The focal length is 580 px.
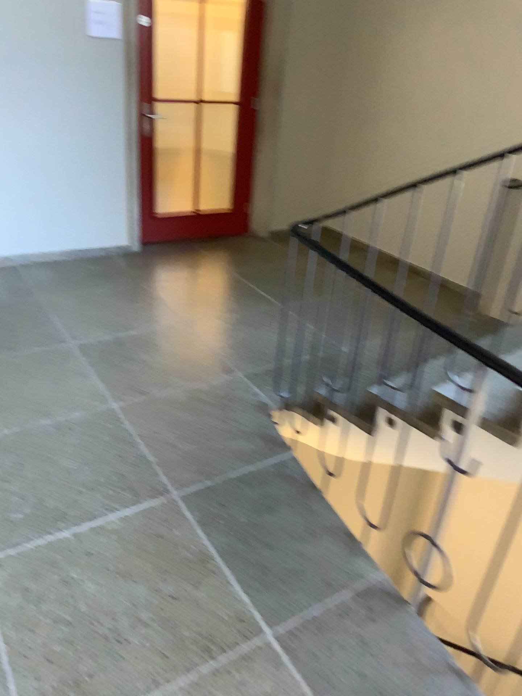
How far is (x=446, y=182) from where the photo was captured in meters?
4.37

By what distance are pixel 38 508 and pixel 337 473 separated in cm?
112

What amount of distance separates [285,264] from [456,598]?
129 inches

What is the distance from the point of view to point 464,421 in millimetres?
2273

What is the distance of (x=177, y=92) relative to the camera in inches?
171

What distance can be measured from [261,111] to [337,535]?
372cm

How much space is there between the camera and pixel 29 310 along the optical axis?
3.57 m

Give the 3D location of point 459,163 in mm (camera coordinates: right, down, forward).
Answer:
(1465, -1302, 4246)

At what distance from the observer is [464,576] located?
1.72m

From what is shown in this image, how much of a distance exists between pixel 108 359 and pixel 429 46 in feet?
10.8

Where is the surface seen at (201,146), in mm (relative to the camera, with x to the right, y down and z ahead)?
(-475, -1563, 4668)

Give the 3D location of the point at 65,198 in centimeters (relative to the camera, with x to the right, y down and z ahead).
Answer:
(-139, -102, 414)

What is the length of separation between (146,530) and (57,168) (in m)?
2.89

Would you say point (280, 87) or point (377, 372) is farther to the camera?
point (280, 87)

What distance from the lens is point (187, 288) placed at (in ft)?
13.4

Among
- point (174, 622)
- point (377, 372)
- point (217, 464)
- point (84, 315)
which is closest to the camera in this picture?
point (174, 622)

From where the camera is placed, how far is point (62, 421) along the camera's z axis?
259 centimetres

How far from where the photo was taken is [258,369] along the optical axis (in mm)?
3127

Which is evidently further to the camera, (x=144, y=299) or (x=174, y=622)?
(x=144, y=299)

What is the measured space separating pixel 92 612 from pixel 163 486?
23.3 inches

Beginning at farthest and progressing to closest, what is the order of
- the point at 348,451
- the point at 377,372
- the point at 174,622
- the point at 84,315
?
the point at 84,315 > the point at 377,372 > the point at 348,451 > the point at 174,622

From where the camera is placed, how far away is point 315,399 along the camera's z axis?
2697 mm
